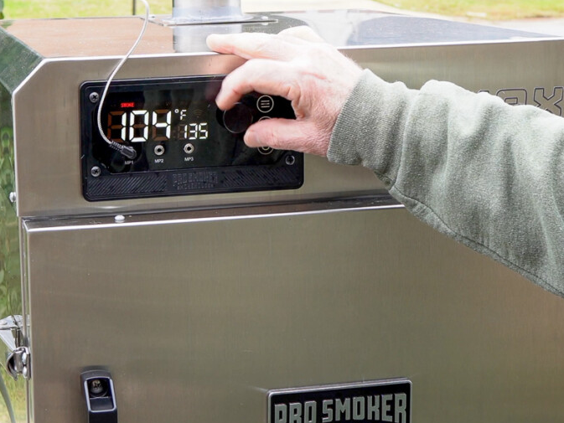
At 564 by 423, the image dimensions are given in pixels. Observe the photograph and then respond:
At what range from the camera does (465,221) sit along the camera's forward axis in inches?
36.3

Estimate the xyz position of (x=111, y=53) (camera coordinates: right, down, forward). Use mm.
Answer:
(-163, -151, 955)

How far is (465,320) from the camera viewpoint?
1.08 meters

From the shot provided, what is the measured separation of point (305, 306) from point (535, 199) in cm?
27

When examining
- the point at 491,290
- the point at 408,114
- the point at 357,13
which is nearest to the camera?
the point at 408,114

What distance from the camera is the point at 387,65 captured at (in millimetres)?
1020

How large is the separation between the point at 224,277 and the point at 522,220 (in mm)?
298

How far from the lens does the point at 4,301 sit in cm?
112

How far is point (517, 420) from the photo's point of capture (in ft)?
3.64

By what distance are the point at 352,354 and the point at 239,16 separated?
1.41 feet

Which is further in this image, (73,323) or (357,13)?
(357,13)

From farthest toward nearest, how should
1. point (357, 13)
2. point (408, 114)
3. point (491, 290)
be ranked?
1. point (357, 13)
2. point (491, 290)
3. point (408, 114)

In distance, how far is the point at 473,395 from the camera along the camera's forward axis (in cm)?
109

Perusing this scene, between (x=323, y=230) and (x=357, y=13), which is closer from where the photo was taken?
(x=323, y=230)

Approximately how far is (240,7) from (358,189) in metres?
0.30

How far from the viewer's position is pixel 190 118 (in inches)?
37.9

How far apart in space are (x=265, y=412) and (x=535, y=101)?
444 millimetres

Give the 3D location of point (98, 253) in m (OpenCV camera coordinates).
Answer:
(-0.17, 0.04, 0.95)

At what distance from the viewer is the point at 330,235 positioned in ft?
3.34

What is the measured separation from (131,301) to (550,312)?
471 millimetres

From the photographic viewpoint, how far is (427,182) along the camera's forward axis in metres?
0.93

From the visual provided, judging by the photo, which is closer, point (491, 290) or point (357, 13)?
point (491, 290)

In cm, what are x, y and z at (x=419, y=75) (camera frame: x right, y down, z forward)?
(14, -14, 103)
